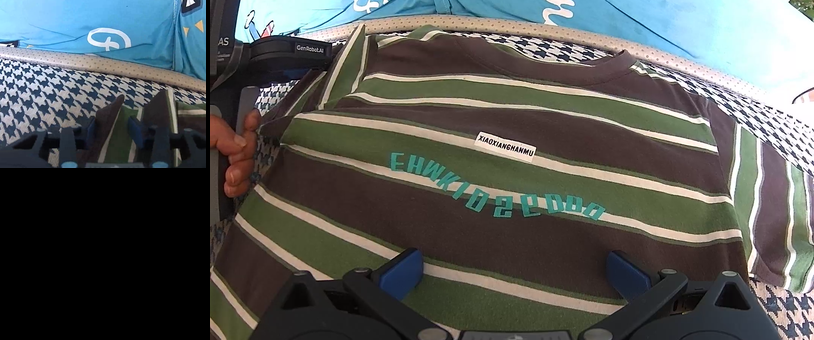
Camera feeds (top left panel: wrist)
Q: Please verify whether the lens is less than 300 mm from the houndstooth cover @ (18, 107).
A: Yes.
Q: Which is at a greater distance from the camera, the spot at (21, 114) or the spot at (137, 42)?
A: The spot at (137, 42).
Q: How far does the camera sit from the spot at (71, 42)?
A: 276 mm.
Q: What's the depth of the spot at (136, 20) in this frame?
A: 242 mm.
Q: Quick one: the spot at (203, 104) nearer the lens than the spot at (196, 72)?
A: Yes.
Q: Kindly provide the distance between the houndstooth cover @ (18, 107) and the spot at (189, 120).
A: 208 mm.
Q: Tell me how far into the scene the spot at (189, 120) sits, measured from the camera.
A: 153 mm.
